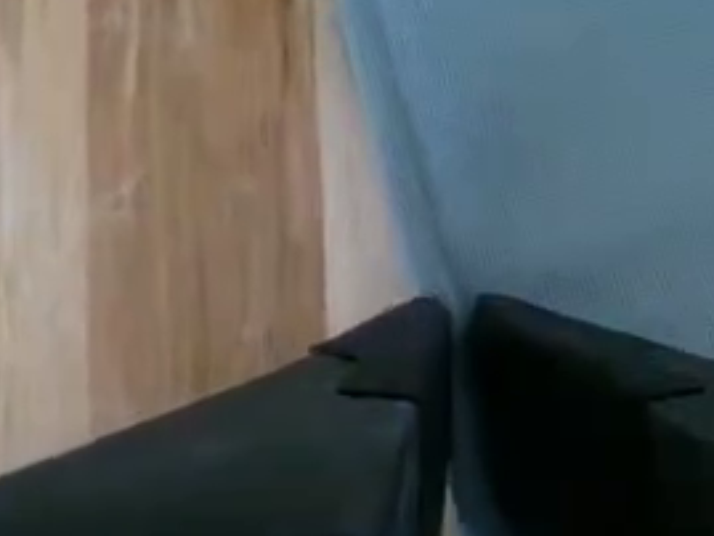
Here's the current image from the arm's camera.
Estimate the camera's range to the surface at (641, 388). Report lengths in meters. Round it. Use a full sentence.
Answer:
The z-distance from the camera to the surface at (641, 388) is 0.06m.
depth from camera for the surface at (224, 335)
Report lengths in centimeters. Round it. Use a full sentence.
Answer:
Measured from the camera, the surface at (224, 335) is 12cm away.
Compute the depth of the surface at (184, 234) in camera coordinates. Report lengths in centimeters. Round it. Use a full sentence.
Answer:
The distance between the lens and the surface at (184, 234) is 12cm.
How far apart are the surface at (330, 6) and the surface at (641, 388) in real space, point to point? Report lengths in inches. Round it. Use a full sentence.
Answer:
The real-world distance between the surface at (330, 6) and the surface at (641, 388) is approximately 3in.
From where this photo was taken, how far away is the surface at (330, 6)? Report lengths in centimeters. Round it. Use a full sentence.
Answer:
From the lens, the surface at (330, 6) is about 12cm away.
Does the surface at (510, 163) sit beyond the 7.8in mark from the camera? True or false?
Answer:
False.
